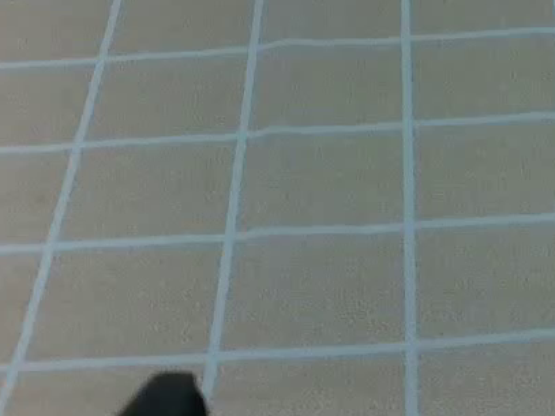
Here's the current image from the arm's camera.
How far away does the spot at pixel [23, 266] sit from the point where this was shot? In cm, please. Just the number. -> 33.0
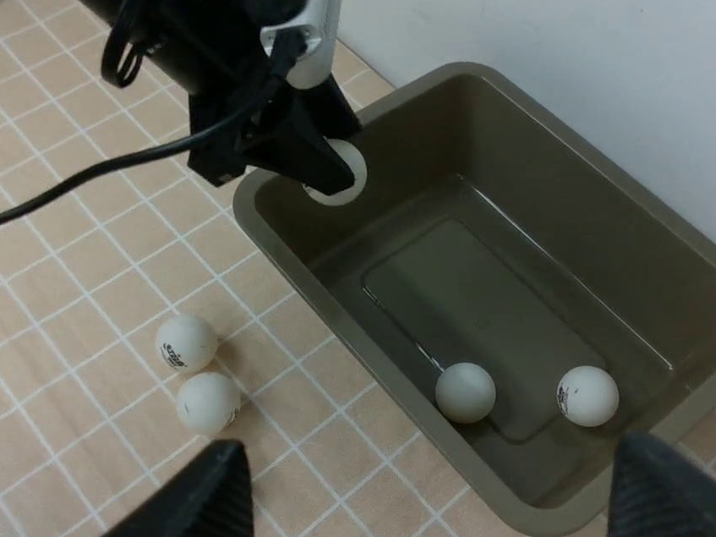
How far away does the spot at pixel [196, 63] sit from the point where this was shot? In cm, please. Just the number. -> 36.2
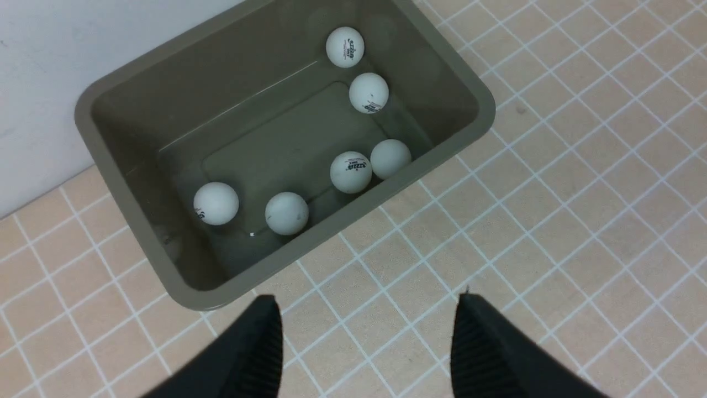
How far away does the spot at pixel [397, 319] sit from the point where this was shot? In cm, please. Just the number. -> 44.7
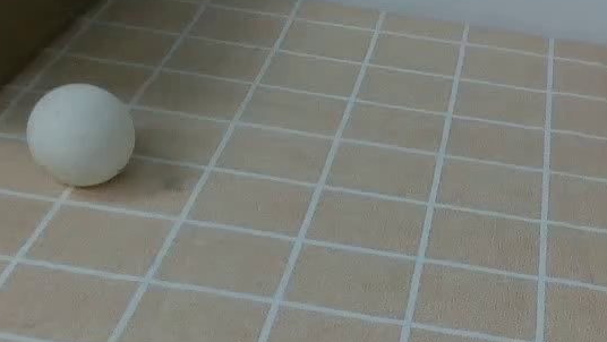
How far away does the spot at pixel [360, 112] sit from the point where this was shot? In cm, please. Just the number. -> 48.8
